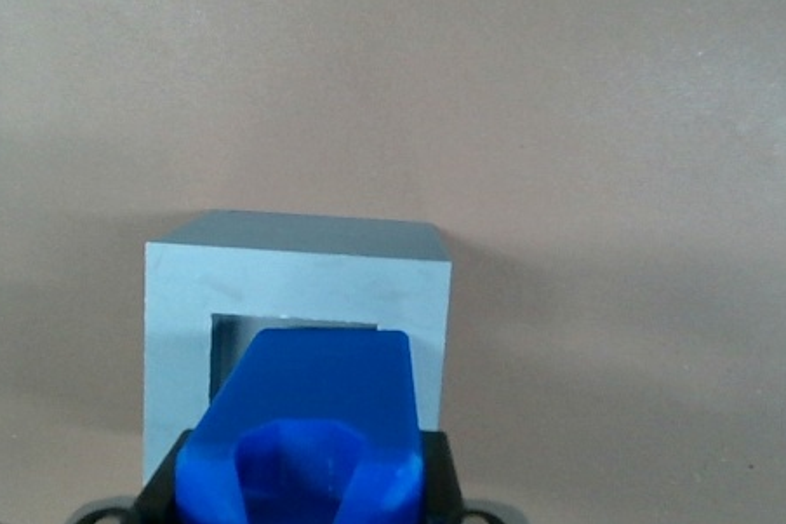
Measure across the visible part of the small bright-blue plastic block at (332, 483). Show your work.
True size ≈ 4.5 cm
Edge pixels: (176, 483), (421, 483)
Apparent size = 421 − 176 = 245 px
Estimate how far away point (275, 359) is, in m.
0.174
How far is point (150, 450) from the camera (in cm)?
20.5
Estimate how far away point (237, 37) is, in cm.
26.4
